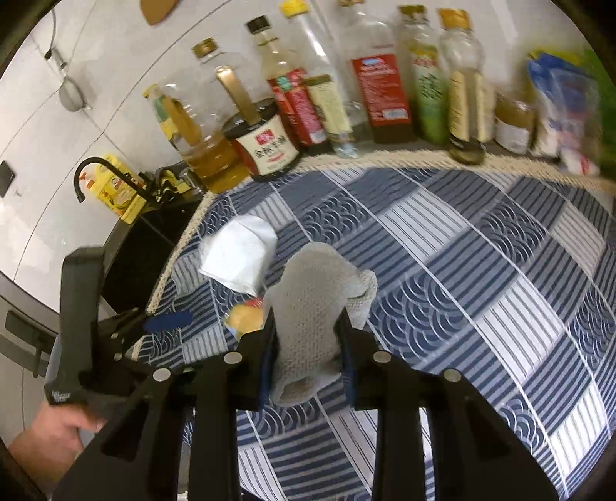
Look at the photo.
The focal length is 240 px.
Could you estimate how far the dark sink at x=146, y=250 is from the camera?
26.4 inches
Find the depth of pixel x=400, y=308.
7.5 inches
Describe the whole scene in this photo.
A black gripper is holding a soft grey cloth above a counter covered with a blue and white patterned cloth. Bottles and jars are lined up along the tiled wall, and a dark sink with a faucet is on the left. Part of a person's hand shows at the lower left.
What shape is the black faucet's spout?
It is a thin tube that curves over in an arch, like a hook.
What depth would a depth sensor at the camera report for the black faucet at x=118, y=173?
19.8 inches
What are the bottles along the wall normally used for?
Holding liquids
